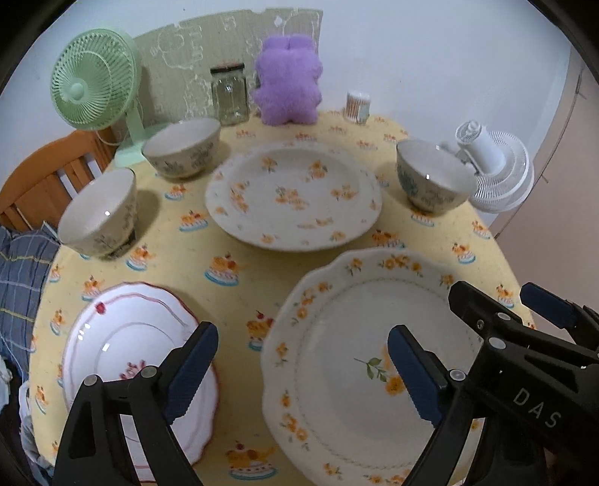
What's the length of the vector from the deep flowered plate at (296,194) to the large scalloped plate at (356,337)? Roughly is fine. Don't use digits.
one hundred eighty-seven millimetres
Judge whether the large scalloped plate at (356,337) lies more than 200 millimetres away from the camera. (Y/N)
N
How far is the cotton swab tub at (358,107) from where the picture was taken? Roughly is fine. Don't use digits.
four hundred forty-one millimetres
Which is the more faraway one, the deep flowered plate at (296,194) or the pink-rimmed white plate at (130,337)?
the deep flowered plate
